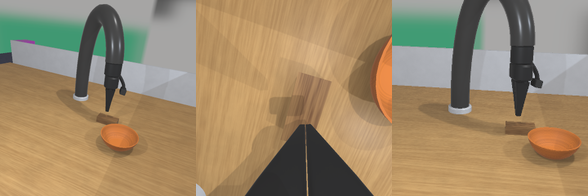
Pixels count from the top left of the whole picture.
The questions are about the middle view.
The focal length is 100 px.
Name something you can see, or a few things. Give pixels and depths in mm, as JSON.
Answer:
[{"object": "block", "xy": [305, 103], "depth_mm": 123}]

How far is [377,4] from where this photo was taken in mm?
117

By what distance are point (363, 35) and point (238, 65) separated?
0.184 metres

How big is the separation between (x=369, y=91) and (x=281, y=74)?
141mm

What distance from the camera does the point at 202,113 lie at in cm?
16.6

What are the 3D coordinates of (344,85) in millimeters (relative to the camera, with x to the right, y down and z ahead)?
(79, -20, 141)

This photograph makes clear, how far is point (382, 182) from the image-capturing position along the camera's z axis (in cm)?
17.1

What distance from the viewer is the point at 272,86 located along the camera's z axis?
0.150 metres

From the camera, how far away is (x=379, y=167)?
16.5 centimetres

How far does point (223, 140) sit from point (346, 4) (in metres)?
0.273

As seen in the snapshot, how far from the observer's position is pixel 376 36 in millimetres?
125

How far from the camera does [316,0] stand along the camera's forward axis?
124 millimetres

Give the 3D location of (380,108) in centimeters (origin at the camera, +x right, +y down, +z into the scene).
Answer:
(9.7, 1.1, 9.7)

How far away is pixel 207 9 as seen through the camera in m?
0.137

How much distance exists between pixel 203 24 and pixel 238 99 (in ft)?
0.348
